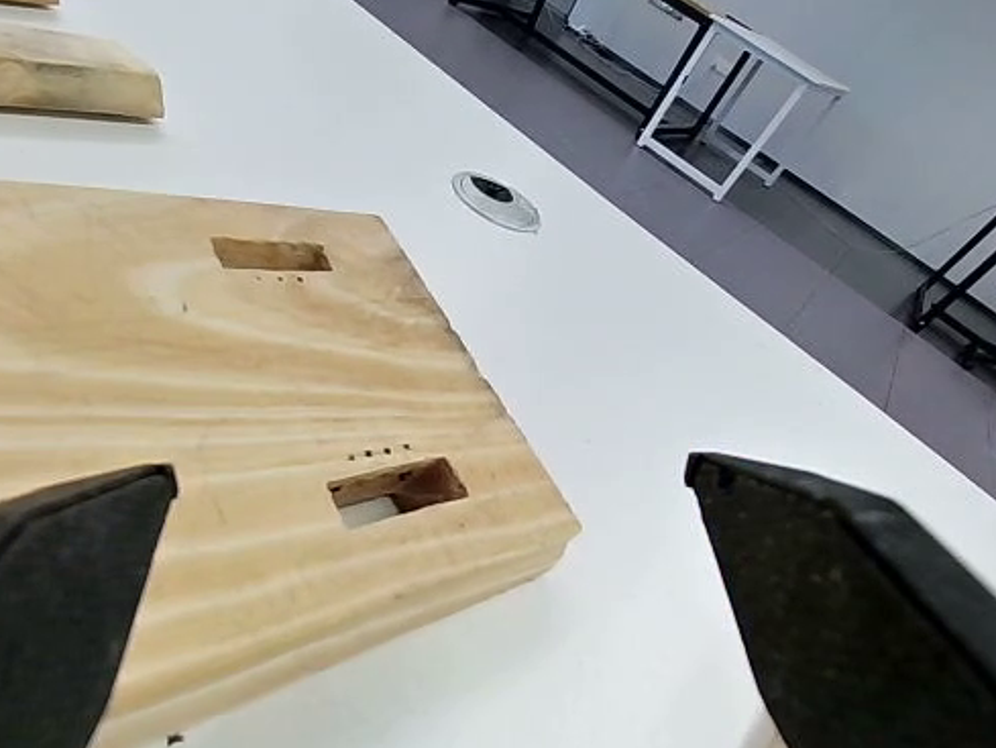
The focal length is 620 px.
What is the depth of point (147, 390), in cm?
16.1
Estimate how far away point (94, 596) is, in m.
0.076
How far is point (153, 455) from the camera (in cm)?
15.0
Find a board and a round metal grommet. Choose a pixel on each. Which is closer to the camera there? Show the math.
Board: pixel (19, 337), depth ~ 15.6 cm
Round metal grommet: pixel (485, 194), depth ~ 40.0 cm
Depths: 15.6 < 40.0
Answer: board
